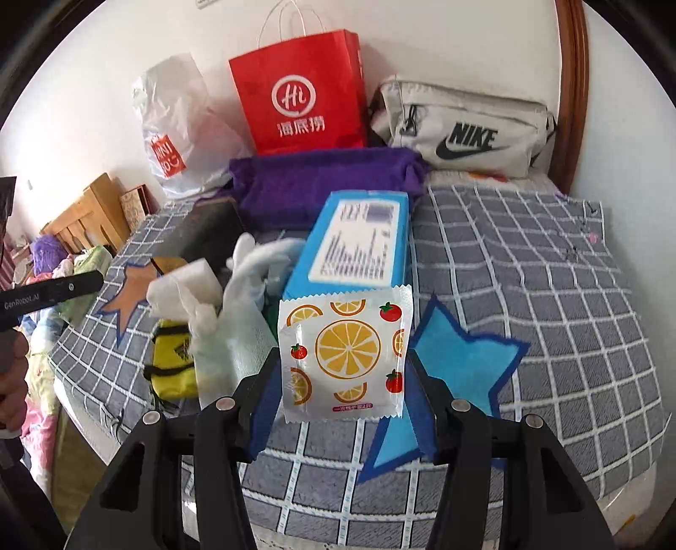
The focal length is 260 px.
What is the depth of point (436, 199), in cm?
35.2
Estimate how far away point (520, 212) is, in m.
0.319
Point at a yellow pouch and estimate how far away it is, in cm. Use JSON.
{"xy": [171, 368], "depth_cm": 20.1}
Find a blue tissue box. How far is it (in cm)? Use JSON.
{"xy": [359, 246], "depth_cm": 21.8}
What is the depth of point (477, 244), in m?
0.275
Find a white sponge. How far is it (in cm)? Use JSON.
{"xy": [186, 292], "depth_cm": 22.1}
